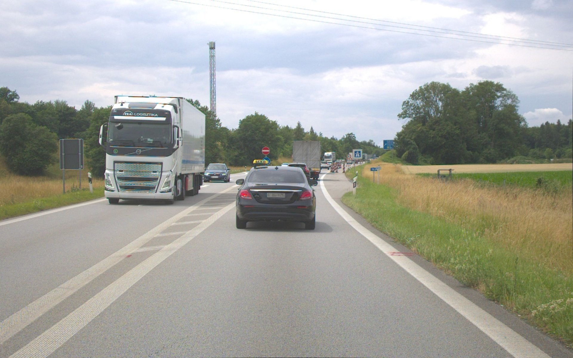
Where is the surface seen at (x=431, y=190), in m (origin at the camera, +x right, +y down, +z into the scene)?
(5.91, 0.60, 41.10)

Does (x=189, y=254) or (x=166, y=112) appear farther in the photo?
(x=166, y=112)

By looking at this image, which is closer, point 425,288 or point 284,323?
point 284,323

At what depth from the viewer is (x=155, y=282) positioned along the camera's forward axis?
12665 mm

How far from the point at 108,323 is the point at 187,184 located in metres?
29.0

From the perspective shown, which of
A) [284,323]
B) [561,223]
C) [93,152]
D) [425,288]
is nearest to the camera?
[284,323]

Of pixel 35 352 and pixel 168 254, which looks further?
pixel 168 254

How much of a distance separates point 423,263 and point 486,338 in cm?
650

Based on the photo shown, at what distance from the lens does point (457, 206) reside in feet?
103

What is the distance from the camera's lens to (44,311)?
404 inches

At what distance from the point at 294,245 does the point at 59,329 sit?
944cm

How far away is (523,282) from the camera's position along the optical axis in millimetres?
11459

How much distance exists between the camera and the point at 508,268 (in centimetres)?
1325

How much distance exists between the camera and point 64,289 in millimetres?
11946

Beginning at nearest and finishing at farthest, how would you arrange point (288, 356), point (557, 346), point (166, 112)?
1. point (288, 356)
2. point (557, 346)
3. point (166, 112)

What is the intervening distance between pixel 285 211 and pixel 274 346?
13.4 meters

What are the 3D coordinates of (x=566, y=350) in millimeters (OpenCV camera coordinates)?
(2314, 1429, 8386)

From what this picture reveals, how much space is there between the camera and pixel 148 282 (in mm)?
12712

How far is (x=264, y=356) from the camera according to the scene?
312 inches

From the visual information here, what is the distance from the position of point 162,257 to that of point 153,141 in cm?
2184

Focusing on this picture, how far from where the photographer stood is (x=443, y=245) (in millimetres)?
16443

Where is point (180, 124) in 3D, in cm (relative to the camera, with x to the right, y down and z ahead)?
(-384, -188, 3777)

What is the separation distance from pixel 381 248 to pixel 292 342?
9520 mm
